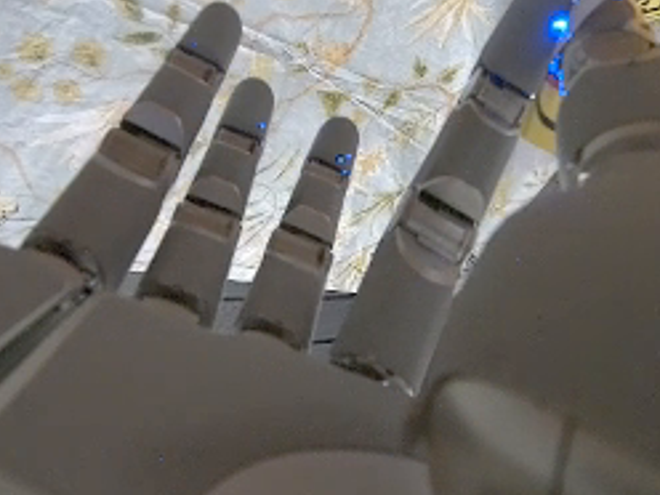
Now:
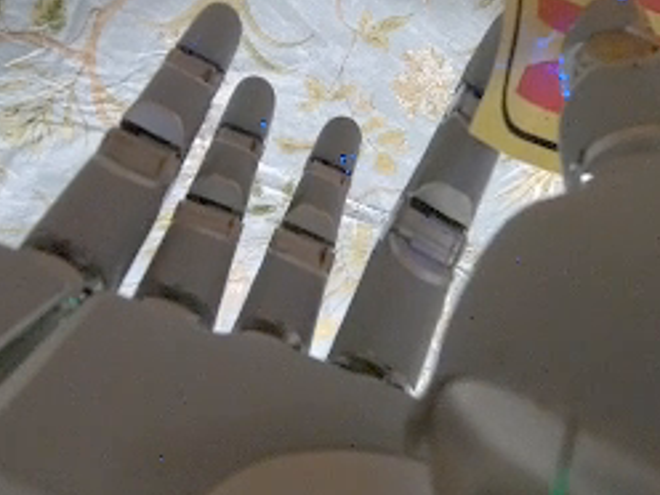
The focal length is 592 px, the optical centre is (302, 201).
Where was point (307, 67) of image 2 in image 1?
out of view
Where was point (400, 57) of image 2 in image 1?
out of view
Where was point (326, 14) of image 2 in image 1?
out of view
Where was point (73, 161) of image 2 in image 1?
out of view
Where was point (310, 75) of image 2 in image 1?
out of view
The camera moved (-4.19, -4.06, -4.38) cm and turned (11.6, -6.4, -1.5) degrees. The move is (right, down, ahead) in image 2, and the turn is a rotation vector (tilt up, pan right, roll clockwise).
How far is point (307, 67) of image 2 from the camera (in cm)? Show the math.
In image 1: out of view, so can't triangulate
Depth ≈ 58.9 cm
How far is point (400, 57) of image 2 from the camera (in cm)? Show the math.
In image 1: out of view, so can't triangulate
Depth ≈ 61.3 cm
